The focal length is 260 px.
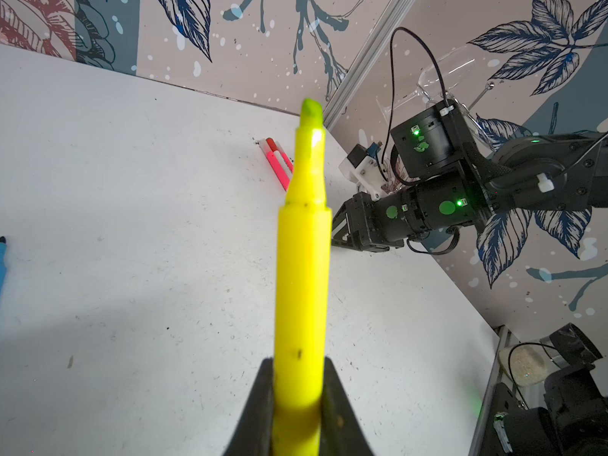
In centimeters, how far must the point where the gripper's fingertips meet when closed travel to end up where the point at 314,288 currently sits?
4.4

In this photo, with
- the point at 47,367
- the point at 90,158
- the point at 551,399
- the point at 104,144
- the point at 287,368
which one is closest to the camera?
the point at 287,368

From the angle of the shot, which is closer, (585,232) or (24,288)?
(24,288)

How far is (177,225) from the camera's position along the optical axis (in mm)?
302

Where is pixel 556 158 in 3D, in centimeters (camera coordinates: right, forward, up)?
(21.7, 22.8, 5.6)

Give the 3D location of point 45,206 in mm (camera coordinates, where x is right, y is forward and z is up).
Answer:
(-247, 235, 19)

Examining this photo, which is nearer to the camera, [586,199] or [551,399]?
[586,199]

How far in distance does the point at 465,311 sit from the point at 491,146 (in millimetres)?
348

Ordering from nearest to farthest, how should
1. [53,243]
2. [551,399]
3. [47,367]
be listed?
[47,367], [53,243], [551,399]

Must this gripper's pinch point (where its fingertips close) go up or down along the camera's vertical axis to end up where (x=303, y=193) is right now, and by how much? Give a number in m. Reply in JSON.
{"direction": "up", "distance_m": 0.057}

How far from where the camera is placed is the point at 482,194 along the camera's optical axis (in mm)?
274

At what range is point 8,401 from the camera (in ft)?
0.520

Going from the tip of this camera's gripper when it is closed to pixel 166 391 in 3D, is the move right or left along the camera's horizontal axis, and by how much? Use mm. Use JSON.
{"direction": "left", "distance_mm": 107}

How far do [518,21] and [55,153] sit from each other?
820mm

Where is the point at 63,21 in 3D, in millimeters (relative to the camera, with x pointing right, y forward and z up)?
(-366, 368, 293)

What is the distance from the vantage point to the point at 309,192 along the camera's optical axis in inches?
2.66

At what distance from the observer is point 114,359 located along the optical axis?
0.653 feet

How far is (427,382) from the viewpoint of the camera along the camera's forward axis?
1.232 ft

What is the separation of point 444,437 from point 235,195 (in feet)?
1.340

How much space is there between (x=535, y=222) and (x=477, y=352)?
290 mm

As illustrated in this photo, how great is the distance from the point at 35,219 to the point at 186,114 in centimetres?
29.0

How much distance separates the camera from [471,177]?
10.77 inches

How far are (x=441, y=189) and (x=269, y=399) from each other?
284 millimetres

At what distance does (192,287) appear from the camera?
0.879 feet

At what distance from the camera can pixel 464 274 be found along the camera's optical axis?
66.9 centimetres

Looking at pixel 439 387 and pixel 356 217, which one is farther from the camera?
pixel 439 387

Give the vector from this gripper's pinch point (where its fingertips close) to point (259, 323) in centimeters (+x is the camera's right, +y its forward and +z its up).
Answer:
(-4.6, 19.1, -5.1)
